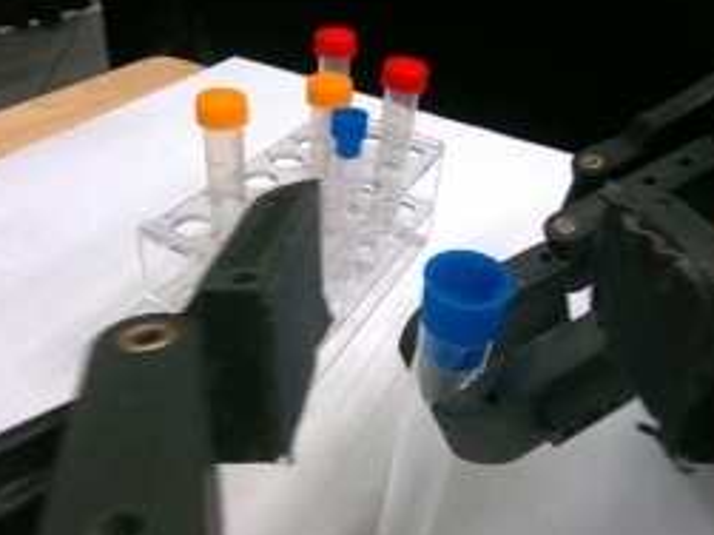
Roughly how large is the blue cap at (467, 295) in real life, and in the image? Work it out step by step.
Real size ≈ 2.3 cm
Edges: (461, 372), (471, 252)
Apparent size = √((471 - 461)² + (372 - 252)²) = 120 px
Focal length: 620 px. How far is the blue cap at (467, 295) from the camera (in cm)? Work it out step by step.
Depth = focal length · real size / apparent size = 620 · 2.3 / 120 = 11.9 cm
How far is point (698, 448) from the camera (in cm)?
7.8
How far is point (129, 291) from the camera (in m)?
0.326
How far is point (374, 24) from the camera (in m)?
1.071
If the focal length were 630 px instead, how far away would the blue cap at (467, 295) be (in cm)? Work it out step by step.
Depth = focal length · real size / apparent size = 630 · 2.3 / 120 = 12.1 cm
